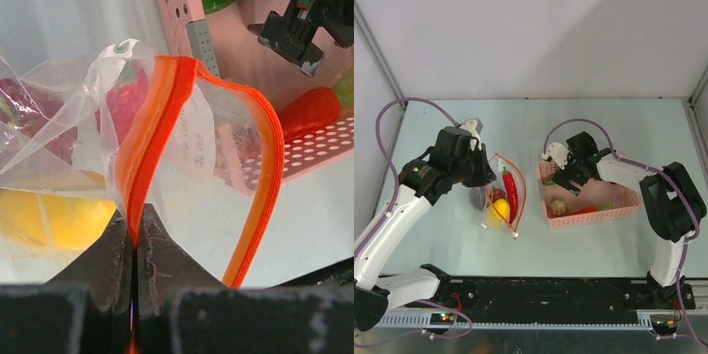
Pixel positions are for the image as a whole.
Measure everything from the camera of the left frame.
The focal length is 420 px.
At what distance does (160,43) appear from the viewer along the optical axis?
371 mm

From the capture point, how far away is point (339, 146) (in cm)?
39.4

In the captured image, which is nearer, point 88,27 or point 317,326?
point 317,326

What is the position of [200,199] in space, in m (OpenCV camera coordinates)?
(0.021, 0.021, 0.411)

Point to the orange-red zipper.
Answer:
(155, 133)

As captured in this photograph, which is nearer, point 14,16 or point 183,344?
point 183,344

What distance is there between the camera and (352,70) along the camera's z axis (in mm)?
470

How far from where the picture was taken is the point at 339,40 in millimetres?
335

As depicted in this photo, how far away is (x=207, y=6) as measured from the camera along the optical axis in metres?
0.363

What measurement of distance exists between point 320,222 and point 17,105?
36.2 cm

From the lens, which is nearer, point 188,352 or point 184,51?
point 188,352

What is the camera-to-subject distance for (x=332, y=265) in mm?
518

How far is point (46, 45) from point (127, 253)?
0.277 metres

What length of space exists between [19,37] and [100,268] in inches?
11.30

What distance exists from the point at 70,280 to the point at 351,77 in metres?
0.461

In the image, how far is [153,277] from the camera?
83 millimetres

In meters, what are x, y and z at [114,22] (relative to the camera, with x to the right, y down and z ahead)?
(-0.055, -0.133, 0.349)

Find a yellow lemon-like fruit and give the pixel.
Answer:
(42, 219)

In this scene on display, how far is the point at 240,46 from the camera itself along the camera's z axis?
407 millimetres
